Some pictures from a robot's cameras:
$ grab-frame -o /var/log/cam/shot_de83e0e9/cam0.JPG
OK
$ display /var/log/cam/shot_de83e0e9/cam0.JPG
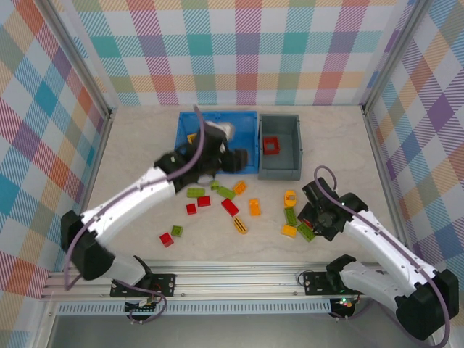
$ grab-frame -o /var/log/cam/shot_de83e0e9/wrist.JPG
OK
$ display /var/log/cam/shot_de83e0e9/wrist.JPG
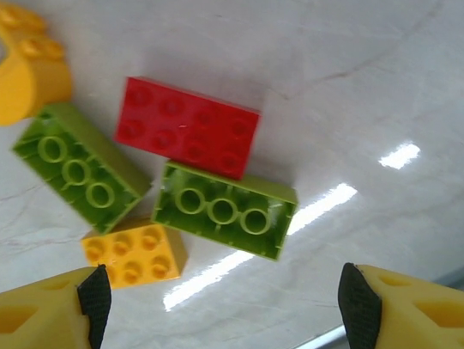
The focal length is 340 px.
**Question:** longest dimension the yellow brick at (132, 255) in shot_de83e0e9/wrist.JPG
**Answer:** 5.1 cm.

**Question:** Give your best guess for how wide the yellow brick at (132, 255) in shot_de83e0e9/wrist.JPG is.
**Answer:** 3.5 cm.

